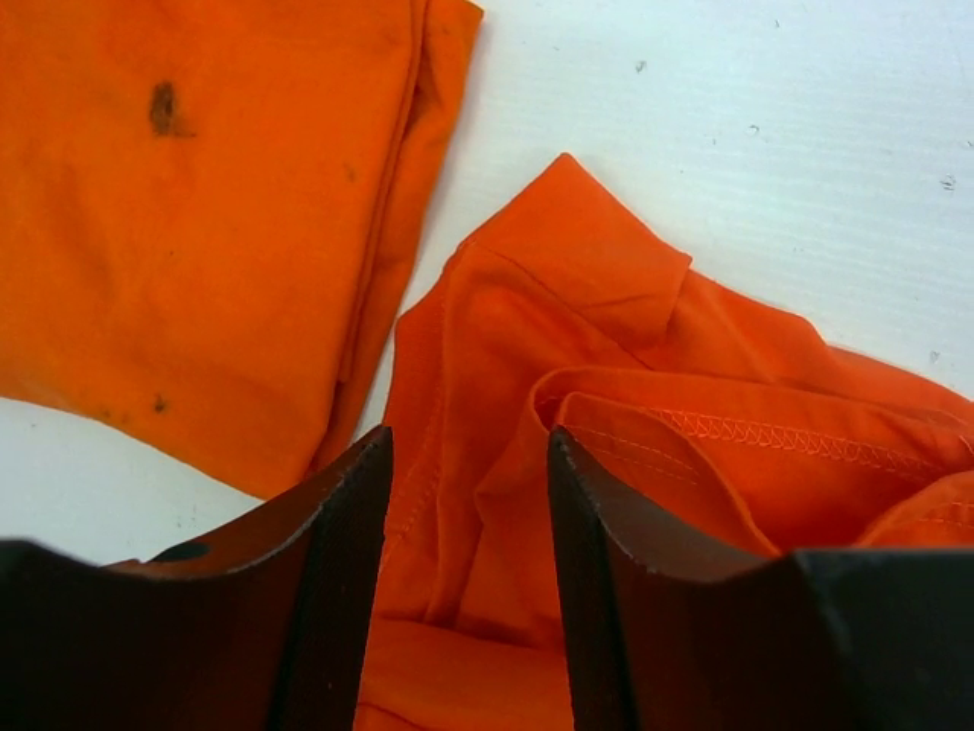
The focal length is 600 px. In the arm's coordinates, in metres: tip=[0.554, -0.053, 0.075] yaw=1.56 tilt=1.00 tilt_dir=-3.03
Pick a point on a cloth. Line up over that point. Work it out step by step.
Cloth: pixel (221, 163)
Where the gripper would land: (488, 466)
Offset right in the image ≈ -0.094 m
Offset up in the image ≈ 0.103 m
Image right, in the arm's axes = (cos(yaw), sin(yaw)) = (cos(1.56), sin(1.56)) = (0.011, 1.000)
Image up, in the arm's axes = (-sin(yaw), cos(yaw)) = (-1.000, 0.011)
Move = offset right · image right + offset up · image up = -0.094 · (0.011, 1.000) + 0.103 · (-1.000, 0.011) = (-0.104, -0.093) m
Target = tip + move = (0.554, -0.053) + (-0.104, -0.093) = (0.450, -0.146) m
Distance to move = √((-0.104)² + (-0.093)²) = 0.140 m
Lined up before moving (within 0.02 m)? 0.140 ≥ 0.02, so no
